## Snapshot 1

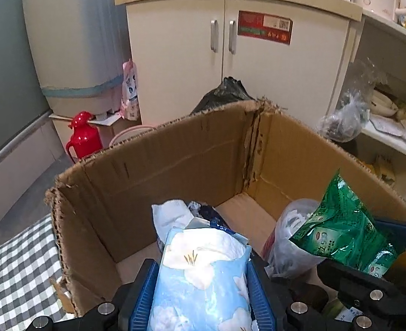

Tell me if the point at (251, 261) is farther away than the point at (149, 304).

Yes

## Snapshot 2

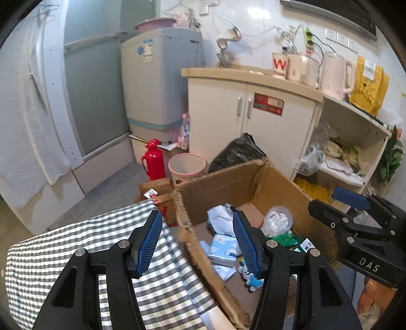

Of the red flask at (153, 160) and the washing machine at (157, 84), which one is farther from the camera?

red flask

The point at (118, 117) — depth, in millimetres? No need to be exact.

1097

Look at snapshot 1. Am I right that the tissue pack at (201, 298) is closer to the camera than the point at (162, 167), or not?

Yes

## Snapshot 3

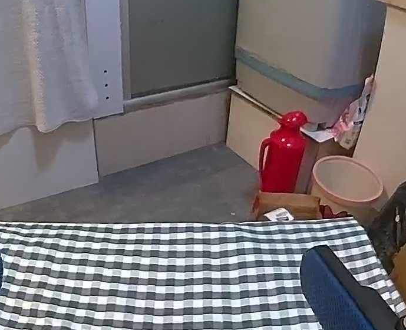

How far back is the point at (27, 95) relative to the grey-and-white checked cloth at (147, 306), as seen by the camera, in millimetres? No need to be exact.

619

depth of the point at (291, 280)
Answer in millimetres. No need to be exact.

390

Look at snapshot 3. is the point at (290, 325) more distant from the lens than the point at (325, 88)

No

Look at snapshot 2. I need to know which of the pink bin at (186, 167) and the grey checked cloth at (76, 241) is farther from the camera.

pink bin

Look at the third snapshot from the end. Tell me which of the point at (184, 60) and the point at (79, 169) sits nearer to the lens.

point at (79, 169)

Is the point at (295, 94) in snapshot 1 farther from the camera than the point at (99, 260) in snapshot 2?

Yes

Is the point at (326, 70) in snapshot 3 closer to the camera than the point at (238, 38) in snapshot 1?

No

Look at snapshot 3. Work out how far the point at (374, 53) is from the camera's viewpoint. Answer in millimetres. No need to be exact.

1082

